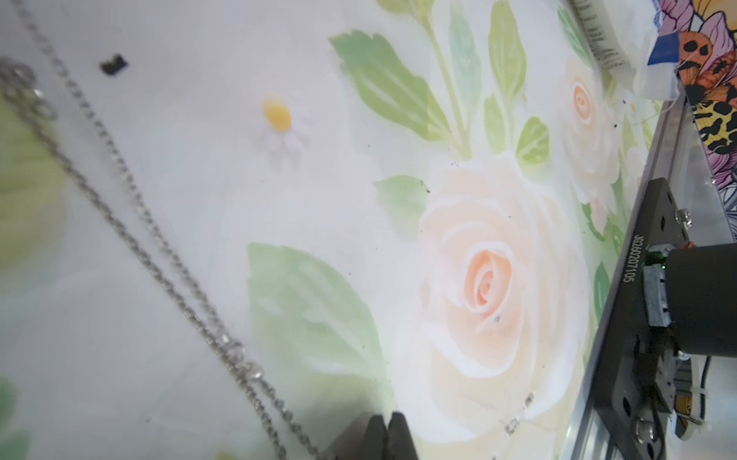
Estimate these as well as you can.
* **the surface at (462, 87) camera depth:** 14 cm
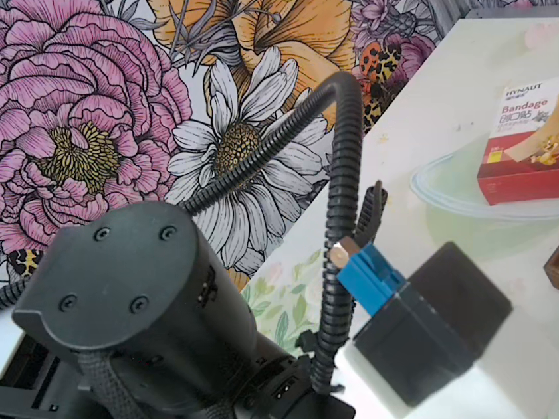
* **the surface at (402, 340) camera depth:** 11 cm
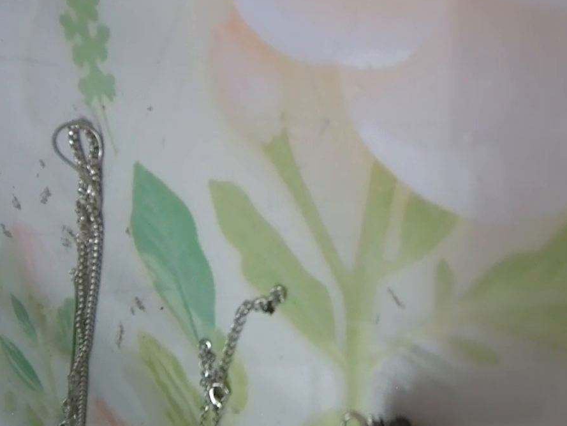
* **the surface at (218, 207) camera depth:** 12 cm
